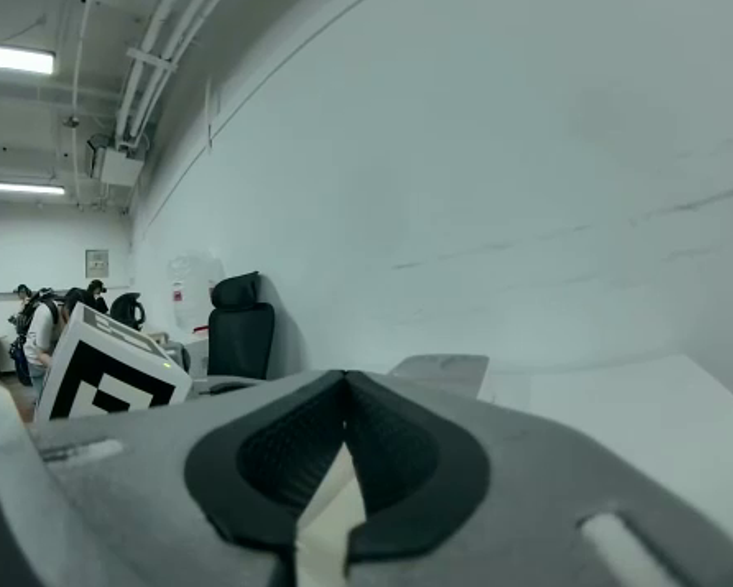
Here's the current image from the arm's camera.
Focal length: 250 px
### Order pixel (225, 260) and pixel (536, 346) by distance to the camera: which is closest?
Pixel (536, 346)

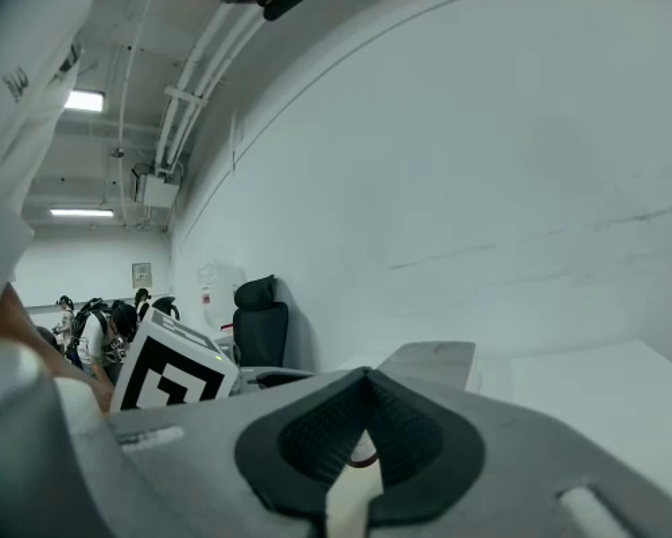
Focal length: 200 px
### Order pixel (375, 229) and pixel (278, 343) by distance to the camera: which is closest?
Pixel (375, 229)

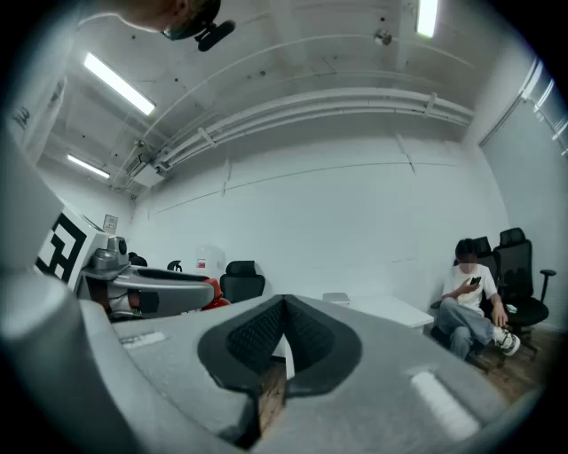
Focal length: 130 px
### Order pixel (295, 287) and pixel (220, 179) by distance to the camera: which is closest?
Pixel (295, 287)

